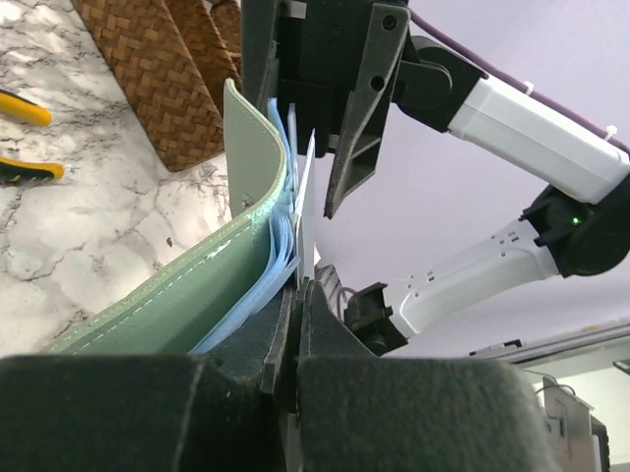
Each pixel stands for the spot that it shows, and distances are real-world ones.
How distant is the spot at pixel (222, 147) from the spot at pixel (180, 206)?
7.4 cm

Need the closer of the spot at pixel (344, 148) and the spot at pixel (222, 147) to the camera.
the spot at pixel (344, 148)

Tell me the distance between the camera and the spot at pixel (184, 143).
37.6 cm

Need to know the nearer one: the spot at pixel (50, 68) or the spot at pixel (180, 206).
the spot at pixel (50, 68)

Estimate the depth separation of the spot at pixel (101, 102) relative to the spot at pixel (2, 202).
10.9 cm

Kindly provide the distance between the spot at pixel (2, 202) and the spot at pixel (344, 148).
20.2 cm

